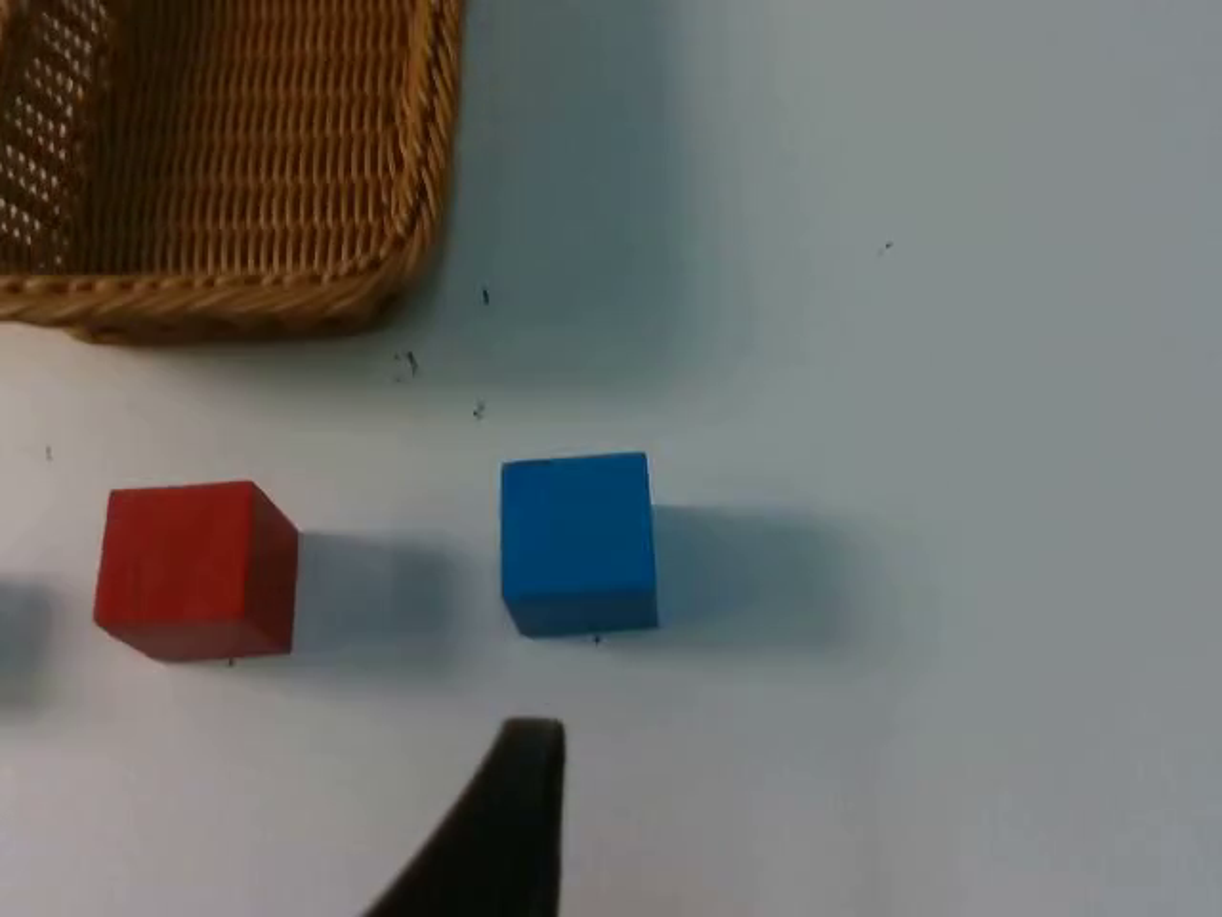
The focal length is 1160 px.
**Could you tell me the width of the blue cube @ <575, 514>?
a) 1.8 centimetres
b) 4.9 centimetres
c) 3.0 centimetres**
b

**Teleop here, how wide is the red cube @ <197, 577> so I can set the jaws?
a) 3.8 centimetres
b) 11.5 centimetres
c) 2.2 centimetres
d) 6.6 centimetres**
d

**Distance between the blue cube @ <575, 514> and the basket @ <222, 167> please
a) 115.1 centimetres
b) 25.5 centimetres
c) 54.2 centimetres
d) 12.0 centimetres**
b

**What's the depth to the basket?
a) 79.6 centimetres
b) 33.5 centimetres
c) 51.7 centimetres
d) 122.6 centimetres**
c

